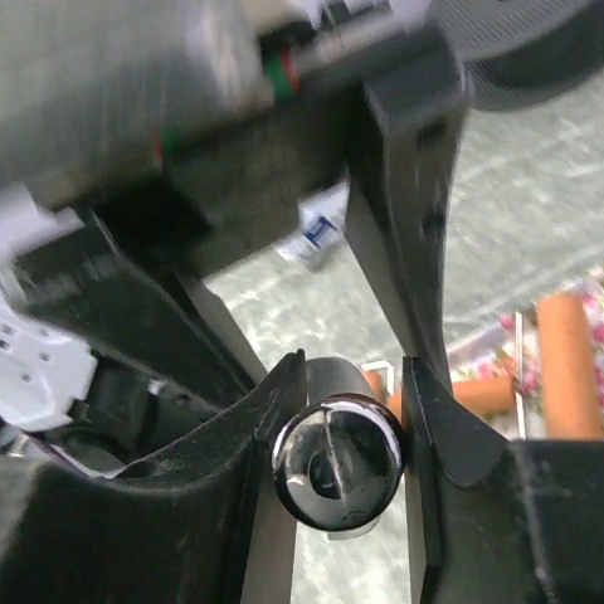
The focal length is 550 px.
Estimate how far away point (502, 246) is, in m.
0.433
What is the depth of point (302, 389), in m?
0.126
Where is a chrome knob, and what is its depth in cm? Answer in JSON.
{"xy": [336, 456], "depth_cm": 9.8}
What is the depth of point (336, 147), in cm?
13.7
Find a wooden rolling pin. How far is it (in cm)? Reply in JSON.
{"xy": [569, 380], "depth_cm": 31.3}
